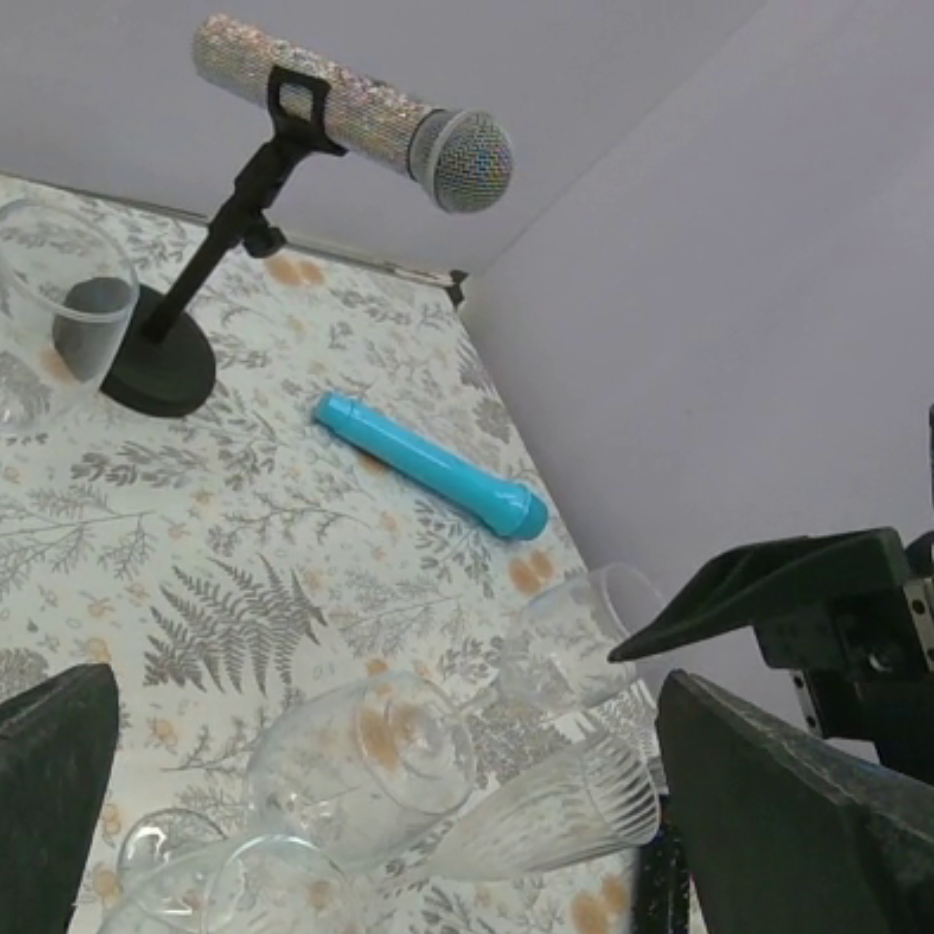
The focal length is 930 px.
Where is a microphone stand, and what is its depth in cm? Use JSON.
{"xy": [164, 366], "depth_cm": 65.6}
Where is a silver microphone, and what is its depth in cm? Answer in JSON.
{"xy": [453, 152], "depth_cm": 46.5}
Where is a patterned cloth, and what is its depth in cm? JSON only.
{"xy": [250, 567], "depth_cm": 63.7}
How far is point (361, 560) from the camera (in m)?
0.72
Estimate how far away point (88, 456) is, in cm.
59.3
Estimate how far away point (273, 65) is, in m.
0.52
